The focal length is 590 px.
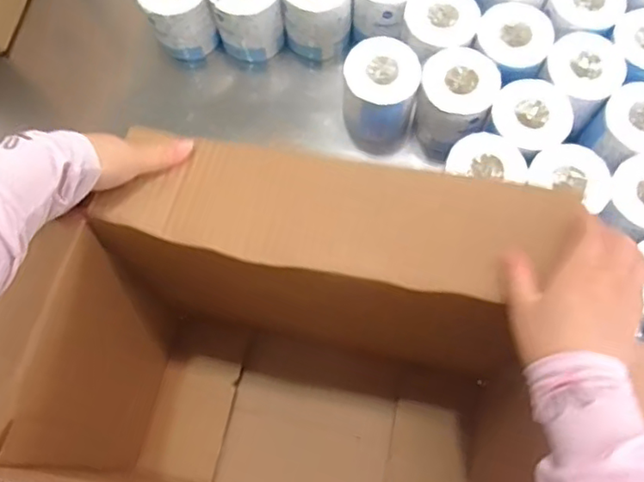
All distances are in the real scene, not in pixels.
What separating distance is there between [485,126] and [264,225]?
0.402 m

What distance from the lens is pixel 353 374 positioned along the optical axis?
2.479ft

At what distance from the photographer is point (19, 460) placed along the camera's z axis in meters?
0.452

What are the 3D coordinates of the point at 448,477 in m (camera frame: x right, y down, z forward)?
(0.152, 0.284, 0.697)

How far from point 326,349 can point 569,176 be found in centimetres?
37.3

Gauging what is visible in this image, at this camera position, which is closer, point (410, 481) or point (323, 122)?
point (410, 481)

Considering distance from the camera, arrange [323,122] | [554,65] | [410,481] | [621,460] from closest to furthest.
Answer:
1. [621,460]
2. [410,481]
3. [554,65]
4. [323,122]

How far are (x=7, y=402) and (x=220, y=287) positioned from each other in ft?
1.203

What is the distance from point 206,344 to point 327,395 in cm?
17.5

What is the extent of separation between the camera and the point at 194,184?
0.508 m

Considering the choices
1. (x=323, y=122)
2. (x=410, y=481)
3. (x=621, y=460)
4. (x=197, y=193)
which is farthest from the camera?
(x=323, y=122)

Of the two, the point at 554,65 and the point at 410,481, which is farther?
the point at 554,65

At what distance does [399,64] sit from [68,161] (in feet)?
1.587

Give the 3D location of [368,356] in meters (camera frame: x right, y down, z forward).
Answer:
(0.060, 0.150, 0.755)

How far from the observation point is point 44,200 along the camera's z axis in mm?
414

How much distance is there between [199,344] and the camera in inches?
30.78

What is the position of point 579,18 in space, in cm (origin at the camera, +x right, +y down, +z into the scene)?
(35.0, -30.1, 80.2)

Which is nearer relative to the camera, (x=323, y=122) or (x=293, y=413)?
(x=293, y=413)

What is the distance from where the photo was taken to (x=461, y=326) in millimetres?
735

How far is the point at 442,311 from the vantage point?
742 mm

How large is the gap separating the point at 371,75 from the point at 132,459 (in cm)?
56.4

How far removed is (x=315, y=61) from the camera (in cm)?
91.1

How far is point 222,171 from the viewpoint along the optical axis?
0.510 metres
